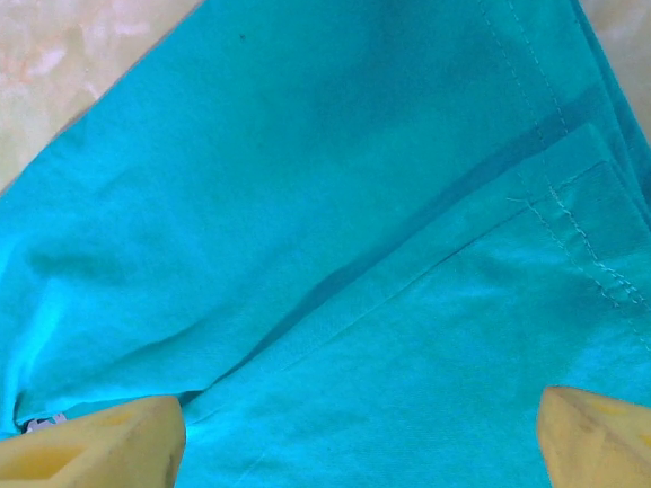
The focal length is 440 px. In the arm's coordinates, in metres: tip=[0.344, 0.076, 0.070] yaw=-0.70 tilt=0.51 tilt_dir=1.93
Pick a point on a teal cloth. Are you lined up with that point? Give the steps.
Teal cloth: pixel (326, 195)
Where the gripper would land: (432, 325)
Gap right in the picture ≈ -0.036 m
Gap up in the picture ≈ 0.041 m
Picture right, in the arm's axes = (cos(yaw), sin(yaw)) = (cos(-0.70), sin(-0.70)) = (0.765, -0.644)
Picture up, in the arm's axes = (-sin(yaw), cos(yaw)) = (0.644, 0.765)
Move = gap right · picture right + gap up · picture up = -0.036 · (0.765, -0.644) + 0.041 · (0.644, 0.765) = (-0.001, 0.055) m
New position = tip + move = (0.344, 0.076) + (-0.001, 0.055) = (0.343, 0.131) m
Length of the move = √((-0.001)² + 0.055²) = 0.055 m
Lined up (within 0.02 m)? 0.055 ≥ 0.02, so no
